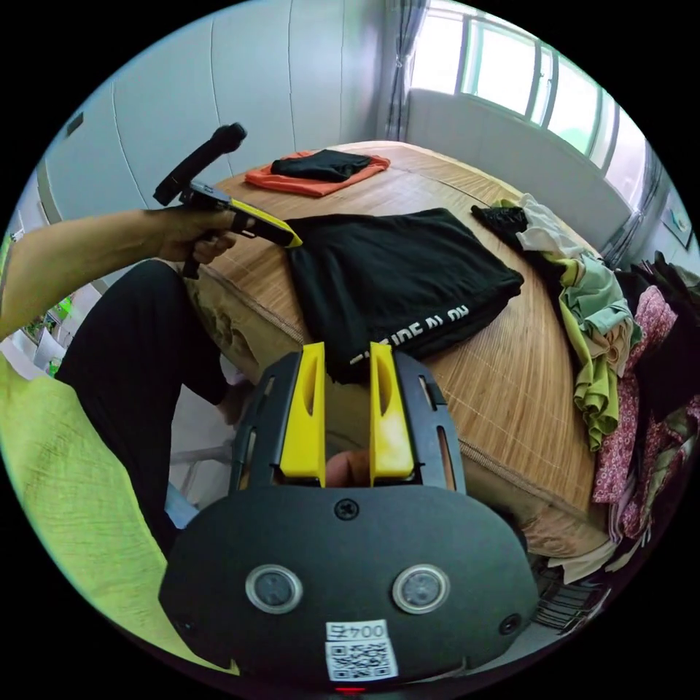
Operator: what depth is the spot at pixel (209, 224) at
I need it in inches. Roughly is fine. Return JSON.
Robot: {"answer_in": 7}
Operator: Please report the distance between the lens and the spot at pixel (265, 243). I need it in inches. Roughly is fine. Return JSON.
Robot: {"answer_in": 13}
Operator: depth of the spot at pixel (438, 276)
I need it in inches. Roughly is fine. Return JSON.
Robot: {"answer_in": 10}
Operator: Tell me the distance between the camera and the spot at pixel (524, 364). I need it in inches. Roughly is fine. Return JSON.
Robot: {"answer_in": 9}
